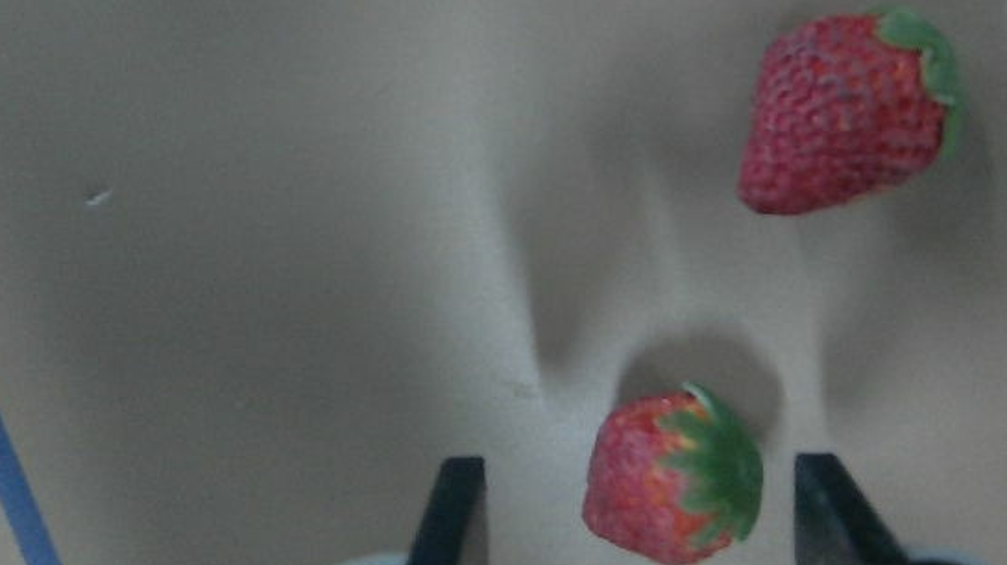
breadth of the strawberry @ (856, 111)	0.032 metres
distance from camera to the strawberry @ (856, 111)	0.132 metres
